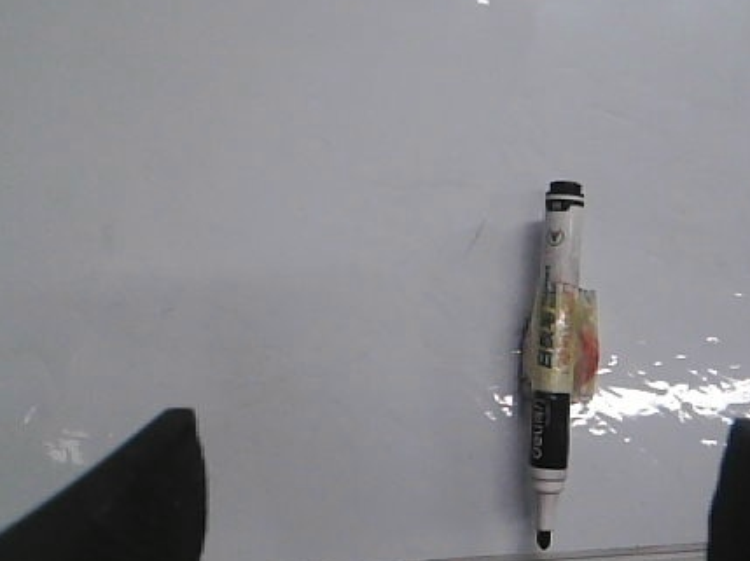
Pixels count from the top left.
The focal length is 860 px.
In order to align with the marker, should the arm translate left or right?
right
What's the remaining forward stroke to the marker?
18.8 cm
